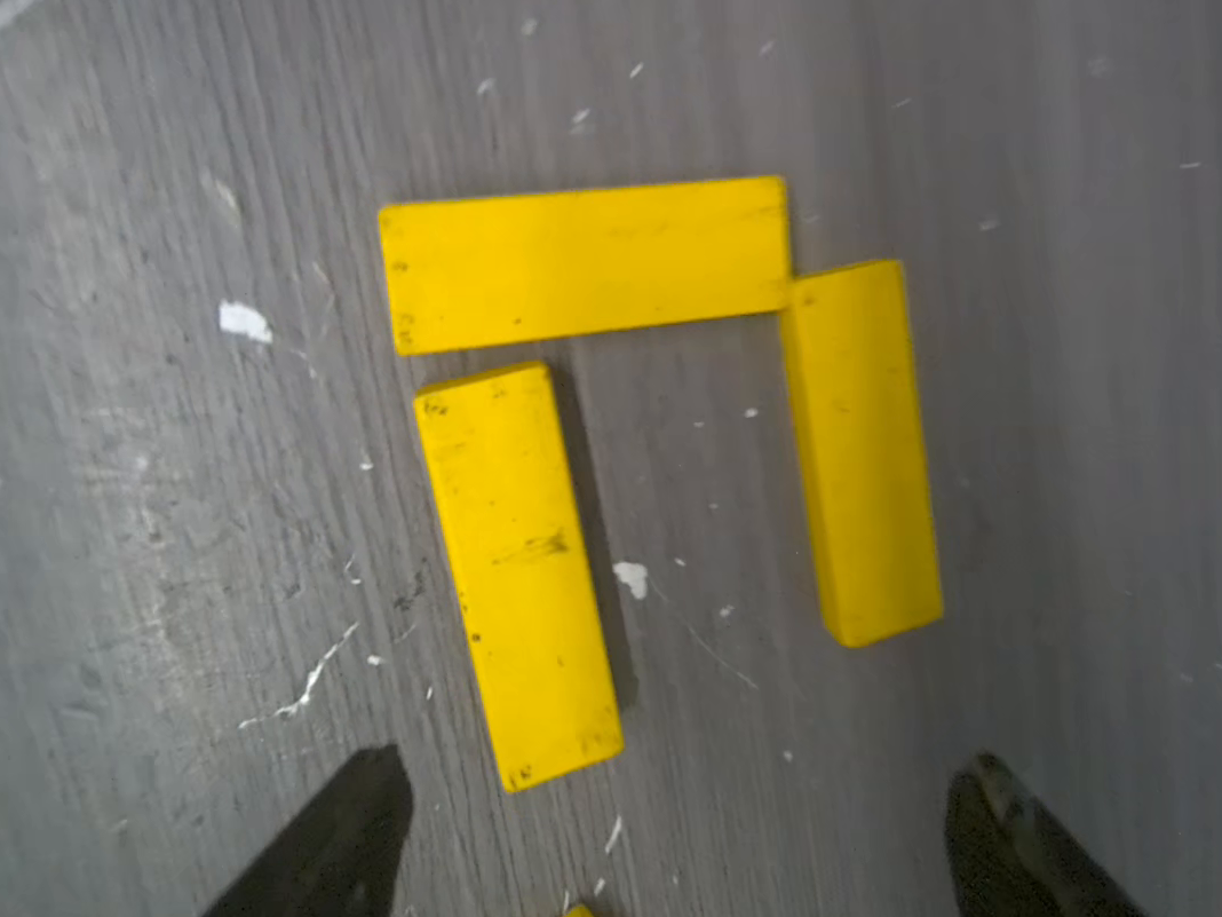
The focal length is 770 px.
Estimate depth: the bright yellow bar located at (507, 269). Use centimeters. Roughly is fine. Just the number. 15
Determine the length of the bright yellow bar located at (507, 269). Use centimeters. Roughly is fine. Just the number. 8
